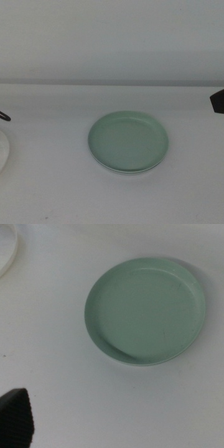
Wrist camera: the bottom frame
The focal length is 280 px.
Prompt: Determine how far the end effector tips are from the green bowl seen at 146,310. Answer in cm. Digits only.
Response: 33.1

